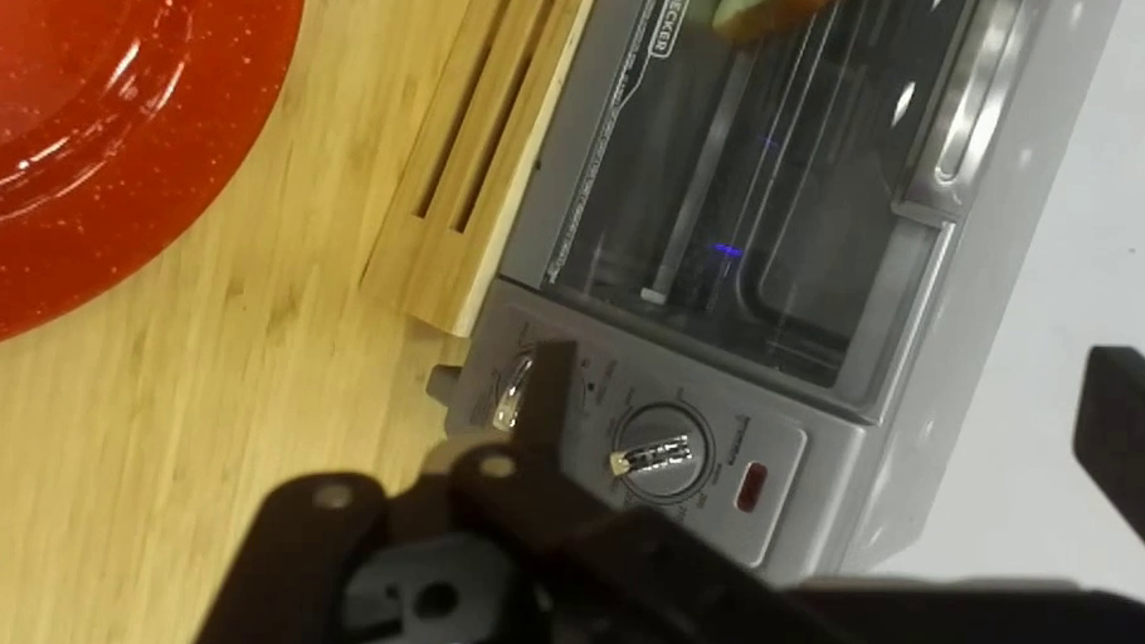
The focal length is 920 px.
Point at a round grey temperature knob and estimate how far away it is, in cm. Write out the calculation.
Pixel: (661, 447)
Endpoints: (634, 491), (687, 411)
Apparent size = sqrt((687 - 634)**2 + (491 - 411)**2) = 96 px
Actual size ~ 4.0 cm
Distance from the camera = focal length * actual size / apparent size = 920 * 4.0 / 96 = 38.3 cm
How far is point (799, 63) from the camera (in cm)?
50.2
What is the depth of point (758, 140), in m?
0.529
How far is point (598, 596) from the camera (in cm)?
8.9
